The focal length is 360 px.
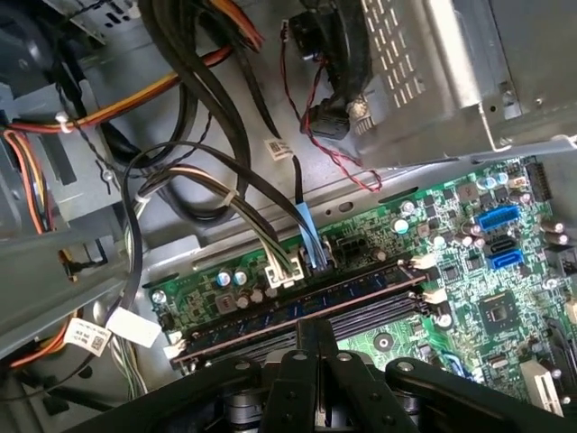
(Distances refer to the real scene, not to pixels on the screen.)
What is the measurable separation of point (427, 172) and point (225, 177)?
124 millimetres

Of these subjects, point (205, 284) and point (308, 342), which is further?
point (205, 284)

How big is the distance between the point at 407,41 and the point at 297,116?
11.5cm

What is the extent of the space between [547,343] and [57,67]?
310 mm

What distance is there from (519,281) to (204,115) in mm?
214

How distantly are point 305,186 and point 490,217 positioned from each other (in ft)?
0.362

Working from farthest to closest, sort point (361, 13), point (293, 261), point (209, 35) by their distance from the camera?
point (209, 35) → point (293, 261) → point (361, 13)

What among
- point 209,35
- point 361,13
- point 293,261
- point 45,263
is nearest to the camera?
point 361,13

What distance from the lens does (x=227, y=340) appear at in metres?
0.189

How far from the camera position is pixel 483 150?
81 mm

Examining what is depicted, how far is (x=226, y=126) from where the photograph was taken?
0.546ft

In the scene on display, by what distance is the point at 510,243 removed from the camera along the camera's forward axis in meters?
0.202

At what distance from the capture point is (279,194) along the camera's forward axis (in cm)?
17.0

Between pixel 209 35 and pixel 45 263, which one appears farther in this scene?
pixel 209 35

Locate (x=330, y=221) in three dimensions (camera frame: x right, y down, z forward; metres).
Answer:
(0.025, 0.001, 0.219)

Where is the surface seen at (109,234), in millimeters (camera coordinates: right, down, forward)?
(-103, 8, 203)

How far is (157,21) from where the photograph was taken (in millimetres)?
120

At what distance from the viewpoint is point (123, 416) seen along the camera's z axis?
81mm

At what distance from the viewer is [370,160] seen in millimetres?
195

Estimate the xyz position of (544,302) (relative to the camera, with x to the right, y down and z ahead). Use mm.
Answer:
(155, 50, 215)

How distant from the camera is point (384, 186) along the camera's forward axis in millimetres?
219

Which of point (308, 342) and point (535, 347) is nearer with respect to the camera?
point (308, 342)
